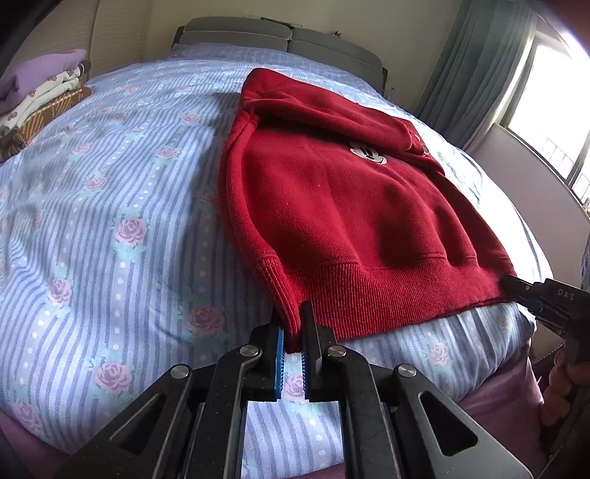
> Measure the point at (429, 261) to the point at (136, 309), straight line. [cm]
About 20.3 cm
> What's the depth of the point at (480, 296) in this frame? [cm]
About 15.3 cm
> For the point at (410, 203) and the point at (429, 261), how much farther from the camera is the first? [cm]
About 3.3 cm
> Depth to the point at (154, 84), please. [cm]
About 26.5 cm
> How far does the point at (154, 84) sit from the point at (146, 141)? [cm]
About 24.1 cm
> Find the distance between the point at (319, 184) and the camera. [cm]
About 18.4 cm
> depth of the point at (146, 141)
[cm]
About 16.5 cm
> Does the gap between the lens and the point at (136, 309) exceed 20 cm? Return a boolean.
False
